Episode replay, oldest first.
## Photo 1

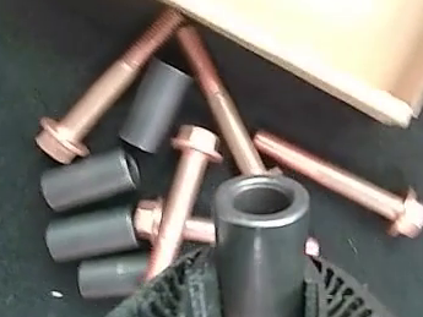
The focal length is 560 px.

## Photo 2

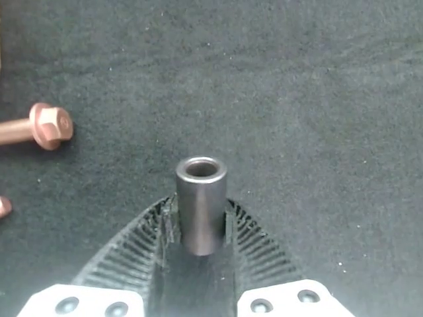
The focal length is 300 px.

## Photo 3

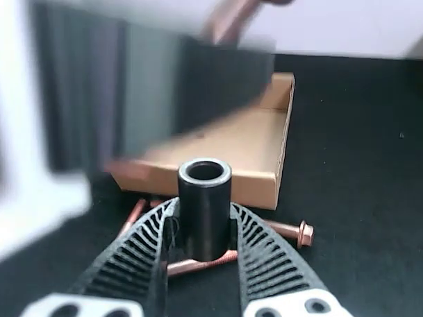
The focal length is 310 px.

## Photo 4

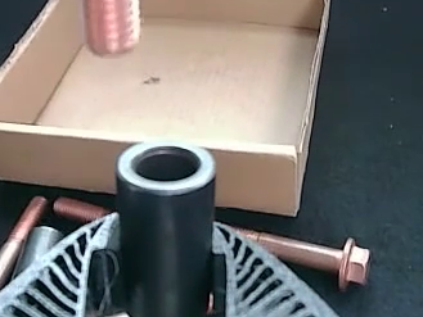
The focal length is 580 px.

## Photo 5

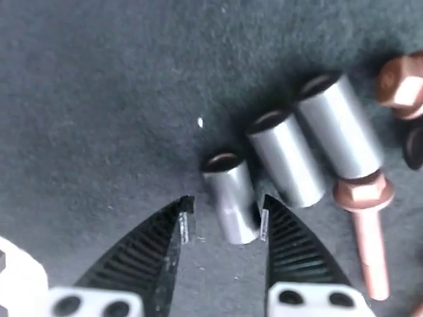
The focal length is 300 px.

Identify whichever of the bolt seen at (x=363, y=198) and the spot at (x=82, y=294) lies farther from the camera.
The bolt seen at (x=363, y=198)
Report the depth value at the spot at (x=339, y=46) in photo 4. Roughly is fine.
Around 37 cm
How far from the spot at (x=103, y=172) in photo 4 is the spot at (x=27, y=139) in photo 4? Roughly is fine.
Around 4 cm
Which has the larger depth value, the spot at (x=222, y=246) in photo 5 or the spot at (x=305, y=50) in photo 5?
The spot at (x=222, y=246) in photo 5
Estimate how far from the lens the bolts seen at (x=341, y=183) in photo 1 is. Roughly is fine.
Around 22 cm
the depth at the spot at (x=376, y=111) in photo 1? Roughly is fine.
Around 17 cm
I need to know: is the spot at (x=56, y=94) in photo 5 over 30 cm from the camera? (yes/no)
No
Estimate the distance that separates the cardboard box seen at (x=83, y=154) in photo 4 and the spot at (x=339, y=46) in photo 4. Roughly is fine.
Around 18 cm
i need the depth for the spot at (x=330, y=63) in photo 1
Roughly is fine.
Around 22 cm
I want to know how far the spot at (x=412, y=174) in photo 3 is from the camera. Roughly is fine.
Around 29 cm
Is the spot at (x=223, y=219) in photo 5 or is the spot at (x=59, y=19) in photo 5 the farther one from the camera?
The spot at (x=223, y=219) in photo 5
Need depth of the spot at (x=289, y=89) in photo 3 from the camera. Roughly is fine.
Around 36 cm
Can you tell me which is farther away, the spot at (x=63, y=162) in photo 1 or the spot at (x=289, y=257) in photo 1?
The spot at (x=63, y=162) in photo 1
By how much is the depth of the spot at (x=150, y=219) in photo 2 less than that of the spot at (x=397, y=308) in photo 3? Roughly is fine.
10 cm
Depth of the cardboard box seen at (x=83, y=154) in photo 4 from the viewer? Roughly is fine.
Around 26 cm
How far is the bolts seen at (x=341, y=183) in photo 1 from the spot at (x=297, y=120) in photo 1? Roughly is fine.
Around 3 cm
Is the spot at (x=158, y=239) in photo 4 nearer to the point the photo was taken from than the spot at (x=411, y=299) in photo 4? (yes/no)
Yes
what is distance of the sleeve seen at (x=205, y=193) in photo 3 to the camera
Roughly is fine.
Around 11 cm
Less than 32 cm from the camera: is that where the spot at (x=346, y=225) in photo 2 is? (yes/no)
Yes
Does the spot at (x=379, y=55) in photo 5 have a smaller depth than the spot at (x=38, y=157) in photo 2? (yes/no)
Yes
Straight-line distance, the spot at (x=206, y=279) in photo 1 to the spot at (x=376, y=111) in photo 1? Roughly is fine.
Around 9 cm
